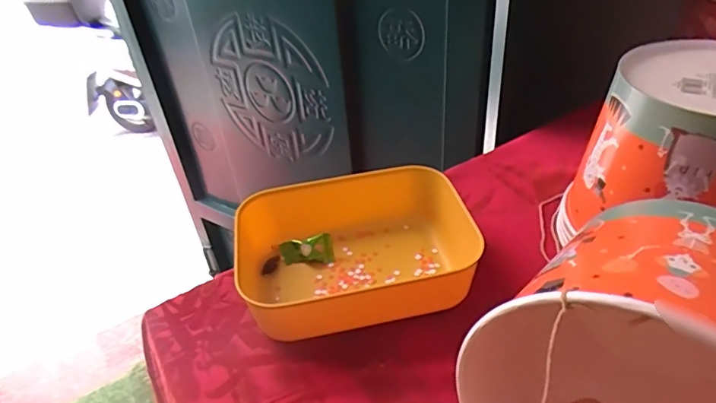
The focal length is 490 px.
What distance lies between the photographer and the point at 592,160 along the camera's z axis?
0.397 meters

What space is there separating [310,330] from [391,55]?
43.6 centimetres

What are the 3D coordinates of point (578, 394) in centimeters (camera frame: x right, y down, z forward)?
(11.7, 10.2, 26.0)

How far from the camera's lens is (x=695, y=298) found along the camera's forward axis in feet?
0.663

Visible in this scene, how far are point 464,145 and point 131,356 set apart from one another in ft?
4.240

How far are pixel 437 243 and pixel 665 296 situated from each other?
260 millimetres

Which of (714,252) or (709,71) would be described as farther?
(709,71)

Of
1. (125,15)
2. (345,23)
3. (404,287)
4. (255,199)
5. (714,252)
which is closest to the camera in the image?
(714,252)

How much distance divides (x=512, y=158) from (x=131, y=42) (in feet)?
2.825

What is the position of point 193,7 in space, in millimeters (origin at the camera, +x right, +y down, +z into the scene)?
(-324, -383, 966)

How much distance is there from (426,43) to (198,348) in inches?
17.88

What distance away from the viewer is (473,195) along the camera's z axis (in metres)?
0.518

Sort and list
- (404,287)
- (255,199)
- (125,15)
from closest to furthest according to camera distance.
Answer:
(404,287), (255,199), (125,15)

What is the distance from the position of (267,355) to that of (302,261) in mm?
97

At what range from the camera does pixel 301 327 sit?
0.368m

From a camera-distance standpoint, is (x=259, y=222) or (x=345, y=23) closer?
(x=259, y=222)

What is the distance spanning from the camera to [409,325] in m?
0.389

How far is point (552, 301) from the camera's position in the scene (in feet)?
0.698

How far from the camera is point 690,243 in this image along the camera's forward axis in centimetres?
24.4

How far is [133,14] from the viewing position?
3.285 ft

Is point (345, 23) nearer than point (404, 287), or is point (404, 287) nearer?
point (404, 287)

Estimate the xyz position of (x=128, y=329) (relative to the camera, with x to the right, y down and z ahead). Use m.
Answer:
(-0.706, 0.394, 1.509)

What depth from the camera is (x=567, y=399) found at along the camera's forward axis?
0.857ft
